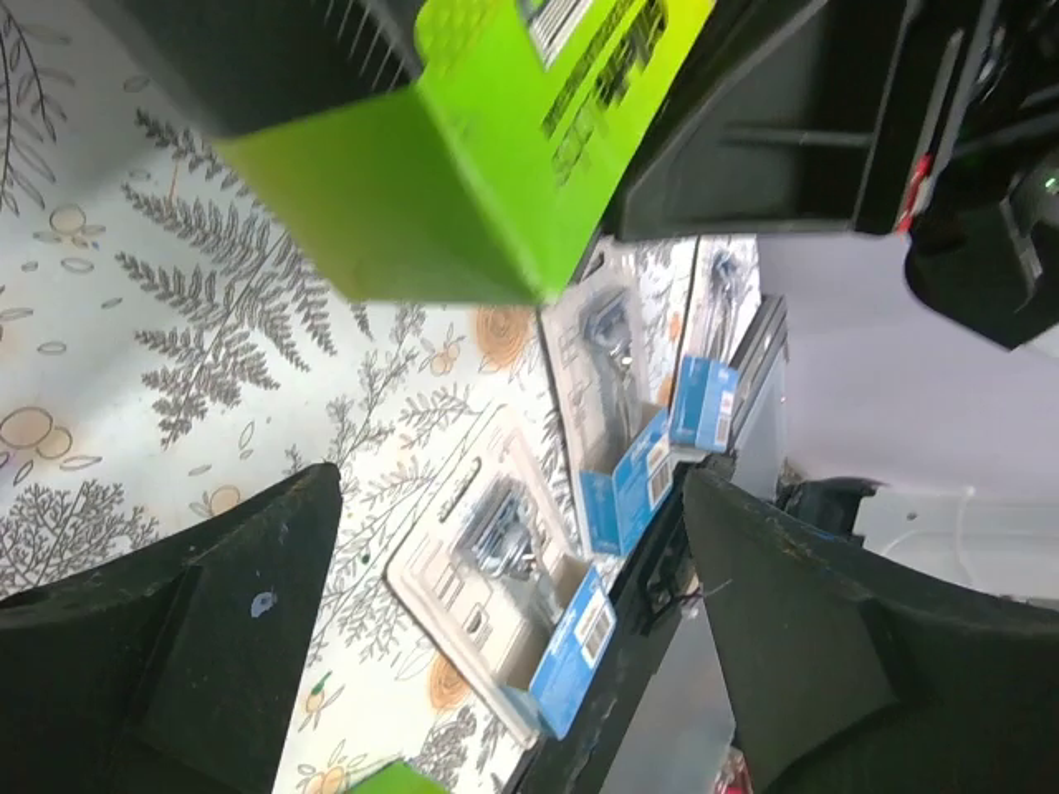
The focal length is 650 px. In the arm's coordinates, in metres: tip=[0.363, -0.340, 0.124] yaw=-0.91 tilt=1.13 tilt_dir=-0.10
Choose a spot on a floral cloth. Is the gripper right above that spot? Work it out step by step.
Floral cloth: pixel (186, 364)
Where the gripper would land: (247, 429)
Gap right in the image ≈ -0.018 m
Gap up in the image ≈ 0.023 m
Image right, in the arm's axes = (cos(yaw), sin(yaw)) = (cos(-0.91), sin(-0.91)) = (0.614, -0.790)
Image up, in the arm's axes = (-sin(yaw), cos(yaw)) = (0.790, 0.614)
Move = gap right * image right + gap up * image up = -0.018 * (0.614, -0.790) + 0.023 * (0.790, 0.614) = (0.007, 0.028) m
Goal = tip + move = (0.363, -0.340) + (0.007, 0.028) = (0.370, -0.312) m
Length of the move = sqrt(0.007^2 + 0.028^2) = 0.029 m
Lined up (within 0.02 m)? 0.029 >= 0.02, so no
